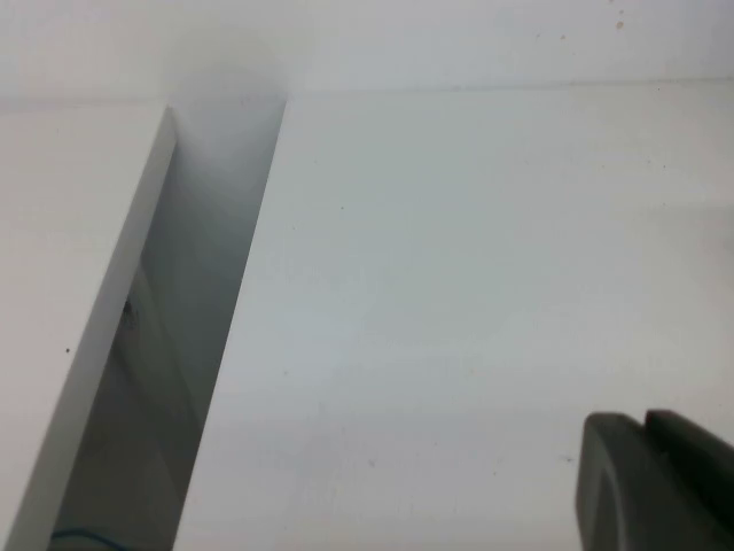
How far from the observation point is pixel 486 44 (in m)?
0.580

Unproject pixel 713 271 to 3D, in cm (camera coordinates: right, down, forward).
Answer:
(20.8, -0.8, 41.4)

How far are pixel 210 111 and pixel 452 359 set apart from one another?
367mm

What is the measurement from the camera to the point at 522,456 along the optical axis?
322 millimetres

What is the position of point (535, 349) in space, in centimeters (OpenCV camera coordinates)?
(9.2, 3.5, 37.2)

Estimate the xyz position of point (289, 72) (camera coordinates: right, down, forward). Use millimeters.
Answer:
(-63, -182, 597)

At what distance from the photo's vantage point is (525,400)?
0.347m

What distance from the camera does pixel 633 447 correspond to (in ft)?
0.316

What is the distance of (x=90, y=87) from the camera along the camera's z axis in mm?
608

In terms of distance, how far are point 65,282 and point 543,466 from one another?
0.307 m

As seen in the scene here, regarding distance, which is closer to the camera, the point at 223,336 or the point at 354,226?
the point at 354,226

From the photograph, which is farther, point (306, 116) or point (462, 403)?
point (306, 116)

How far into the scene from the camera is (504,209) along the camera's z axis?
47.4 centimetres

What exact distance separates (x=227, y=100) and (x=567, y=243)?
33.3 cm

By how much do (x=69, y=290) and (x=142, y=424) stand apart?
1.167 feet

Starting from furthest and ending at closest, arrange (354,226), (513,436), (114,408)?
(114,408)
(354,226)
(513,436)

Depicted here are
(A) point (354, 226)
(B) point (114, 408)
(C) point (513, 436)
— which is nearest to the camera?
(C) point (513, 436)

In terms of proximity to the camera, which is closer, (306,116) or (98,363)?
(98,363)

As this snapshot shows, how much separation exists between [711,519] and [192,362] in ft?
2.610

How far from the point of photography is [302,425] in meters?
0.341

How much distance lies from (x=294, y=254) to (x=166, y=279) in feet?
1.136

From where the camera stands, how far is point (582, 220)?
458 millimetres

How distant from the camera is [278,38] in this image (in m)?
0.577
